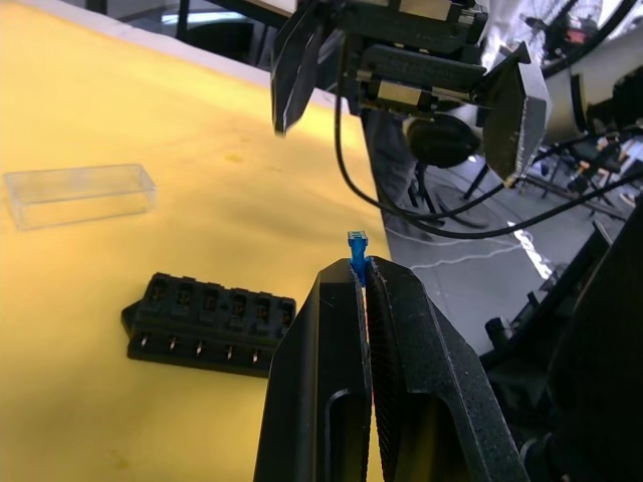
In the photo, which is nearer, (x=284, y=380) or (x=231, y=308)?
(x=284, y=380)

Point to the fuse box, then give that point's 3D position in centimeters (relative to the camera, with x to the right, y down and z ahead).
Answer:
[210, 323], at (-5.9, 4.9, 21.6)

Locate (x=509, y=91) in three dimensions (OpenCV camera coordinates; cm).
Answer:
(6.3, -4.7, 12.8)

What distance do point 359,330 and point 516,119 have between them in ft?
0.301

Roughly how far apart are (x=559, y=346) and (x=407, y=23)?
26.7cm

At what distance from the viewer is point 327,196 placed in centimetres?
40.9

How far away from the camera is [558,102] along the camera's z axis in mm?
312

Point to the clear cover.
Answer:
(80, 194)

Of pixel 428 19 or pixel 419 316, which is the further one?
pixel 428 19

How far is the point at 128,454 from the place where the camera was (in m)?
0.182

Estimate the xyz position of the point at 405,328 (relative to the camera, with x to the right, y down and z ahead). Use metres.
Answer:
(0.015, 0.016, 0.066)

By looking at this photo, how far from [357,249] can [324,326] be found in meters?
0.031

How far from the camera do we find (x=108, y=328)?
0.756ft

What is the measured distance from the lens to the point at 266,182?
1.302 feet

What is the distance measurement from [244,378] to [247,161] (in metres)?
0.250

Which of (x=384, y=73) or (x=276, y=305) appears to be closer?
(x=384, y=73)

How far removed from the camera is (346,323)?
6.7 cm

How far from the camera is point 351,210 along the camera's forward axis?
40.0 centimetres

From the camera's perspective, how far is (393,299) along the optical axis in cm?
7.3
